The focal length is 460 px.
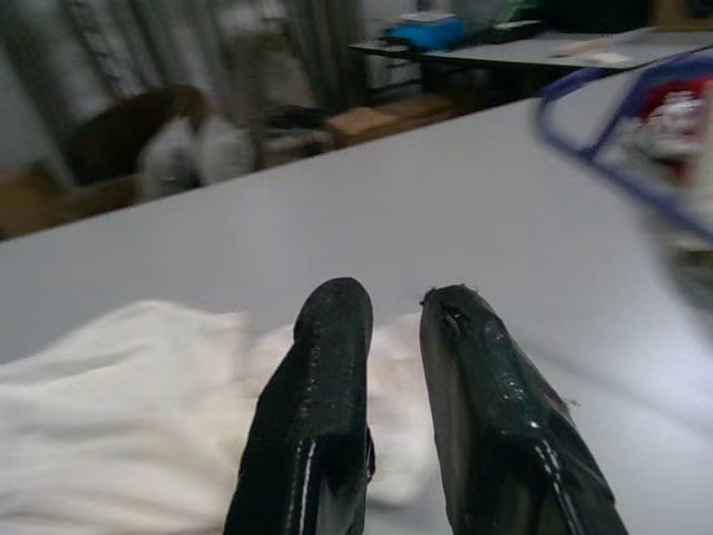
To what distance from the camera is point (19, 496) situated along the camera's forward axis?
0.221 m

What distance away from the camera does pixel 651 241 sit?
350 millimetres

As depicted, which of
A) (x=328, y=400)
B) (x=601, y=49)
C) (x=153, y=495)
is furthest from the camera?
(x=601, y=49)

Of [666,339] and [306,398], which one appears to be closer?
[306,398]

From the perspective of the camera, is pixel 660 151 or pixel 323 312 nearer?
pixel 323 312

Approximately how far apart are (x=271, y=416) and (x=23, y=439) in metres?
0.275

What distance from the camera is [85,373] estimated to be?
0.304 metres

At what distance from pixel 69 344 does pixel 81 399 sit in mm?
91

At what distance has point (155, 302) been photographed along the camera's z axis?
0.381 m

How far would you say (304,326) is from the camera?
0.260 feet

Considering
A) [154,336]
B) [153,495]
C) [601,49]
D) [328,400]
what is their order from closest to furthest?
1. [328,400]
2. [153,495]
3. [154,336]
4. [601,49]

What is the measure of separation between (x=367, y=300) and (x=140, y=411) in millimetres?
210

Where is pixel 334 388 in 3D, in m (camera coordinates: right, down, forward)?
(-0.004, 0.016, 0.064)

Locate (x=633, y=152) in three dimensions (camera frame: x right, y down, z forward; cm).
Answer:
(29.5, -13.3, 48.7)

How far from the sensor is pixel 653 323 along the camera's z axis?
0.281 meters

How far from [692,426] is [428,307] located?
20.5 cm

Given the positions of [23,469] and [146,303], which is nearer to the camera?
[23,469]

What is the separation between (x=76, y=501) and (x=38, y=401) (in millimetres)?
104

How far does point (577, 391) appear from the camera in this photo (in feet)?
0.812

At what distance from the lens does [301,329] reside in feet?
0.263

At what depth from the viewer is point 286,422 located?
6.0 cm

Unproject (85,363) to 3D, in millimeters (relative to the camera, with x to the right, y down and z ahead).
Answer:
(-194, 63, 317)

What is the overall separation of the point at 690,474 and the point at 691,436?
21 millimetres
